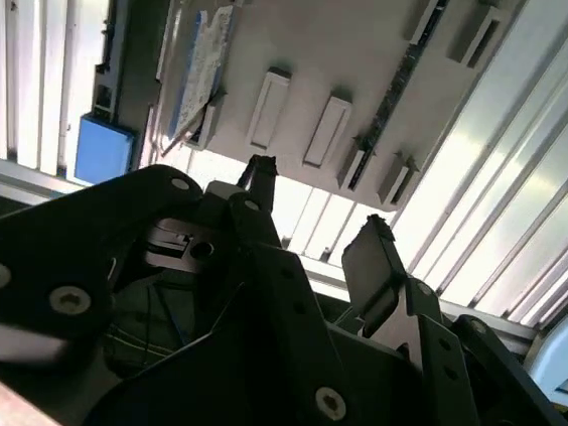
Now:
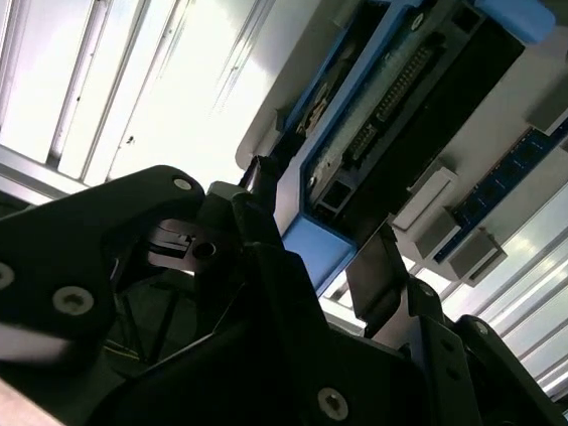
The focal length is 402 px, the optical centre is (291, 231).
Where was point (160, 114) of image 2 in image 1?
[84, 99]
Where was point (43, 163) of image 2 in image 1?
[6, 160]
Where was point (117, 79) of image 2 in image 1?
[42, 75]
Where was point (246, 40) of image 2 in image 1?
hidden
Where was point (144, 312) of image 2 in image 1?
[188, 316]
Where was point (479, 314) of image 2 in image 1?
[431, 244]
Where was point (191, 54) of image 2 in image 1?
[94, 41]
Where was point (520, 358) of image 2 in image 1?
[489, 285]
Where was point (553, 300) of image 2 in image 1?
[502, 219]
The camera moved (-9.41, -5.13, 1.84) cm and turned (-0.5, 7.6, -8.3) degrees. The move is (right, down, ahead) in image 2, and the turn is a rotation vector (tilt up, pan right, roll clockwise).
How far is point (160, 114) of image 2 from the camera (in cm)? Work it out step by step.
In image 1: (84, 99)
Lens distortion: small
Without the rotation = (84, 99) rotated by (0.5, -7.6, 8.3) degrees = (35, 49)
Disparity in x = 35 - 160 = -125 px
Pixels from centre = 35 - 291 = -256 px
Depth = (focal length * move right - pixels from centre * move ahead) / disparity = (402 * (-9.41) - (-256) * 1.84) / (-125) = (-3782.82 - (-471.04)) / (-125) = -3311.78 / (-125) = 26.5 cm
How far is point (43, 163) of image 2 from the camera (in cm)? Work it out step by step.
In image 1: (6, 160)
Lens distortion: small
Without the rotation = (6, 160) rotated by (0.5, -7.6, 8.3) degrees = (-68, 99)
Disparity in x = -68 - 43 = -111 px
Pixels from centre = -68 - 291 = -359 px
Depth = (focal length * move right - pixels from centre * move ahead) / disparity = (402 * (-9.41) - (-359) * 1.84) / (-111) = (-3782.82 - (-660.56)) / (-111) = -3122.26 / (-111) = 28.1 cm
